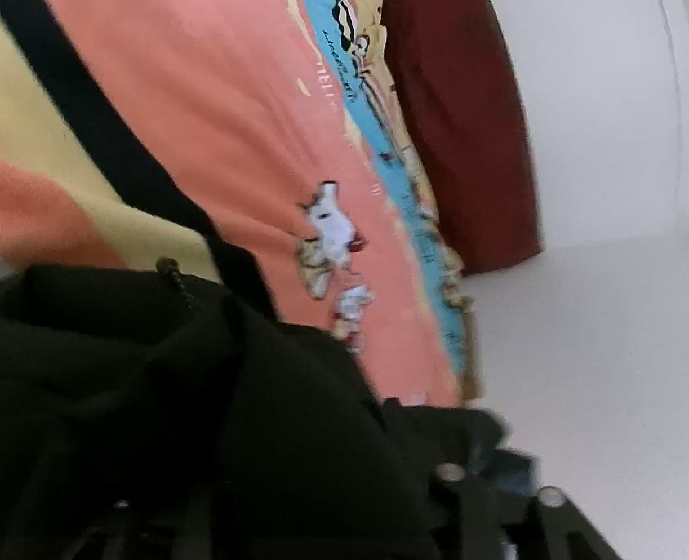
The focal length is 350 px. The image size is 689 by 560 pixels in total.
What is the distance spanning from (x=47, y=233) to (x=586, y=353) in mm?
1535

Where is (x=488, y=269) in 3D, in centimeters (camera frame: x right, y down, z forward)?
(74.0, -6.6, 168.2)

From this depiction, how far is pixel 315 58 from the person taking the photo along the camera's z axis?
52.9cm

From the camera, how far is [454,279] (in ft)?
4.928

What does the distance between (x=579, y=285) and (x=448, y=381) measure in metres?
0.875

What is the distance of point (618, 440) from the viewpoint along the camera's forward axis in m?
0.816

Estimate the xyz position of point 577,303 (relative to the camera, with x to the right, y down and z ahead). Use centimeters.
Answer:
(105.9, 7.9, 131.6)

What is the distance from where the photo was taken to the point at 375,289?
1.948 ft

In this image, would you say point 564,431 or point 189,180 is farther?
point 564,431

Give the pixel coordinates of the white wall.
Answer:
(621, 107)

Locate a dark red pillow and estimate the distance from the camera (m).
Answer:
[457,118], 1.216 m

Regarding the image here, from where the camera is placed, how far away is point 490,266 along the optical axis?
166.2cm

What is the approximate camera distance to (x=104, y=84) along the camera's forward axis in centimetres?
14.4

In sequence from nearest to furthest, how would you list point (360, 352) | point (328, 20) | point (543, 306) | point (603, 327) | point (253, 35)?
1. point (253, 35)
2. point (360, 352)
3. point (328, 20)
4. point (603, 327)
5. point (543, 306)

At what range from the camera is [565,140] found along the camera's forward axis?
127.7 cm

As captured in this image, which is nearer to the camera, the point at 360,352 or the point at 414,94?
the point at 360,352

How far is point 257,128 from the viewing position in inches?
11.65

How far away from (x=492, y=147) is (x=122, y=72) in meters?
1.420

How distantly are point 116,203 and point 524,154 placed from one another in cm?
153.8
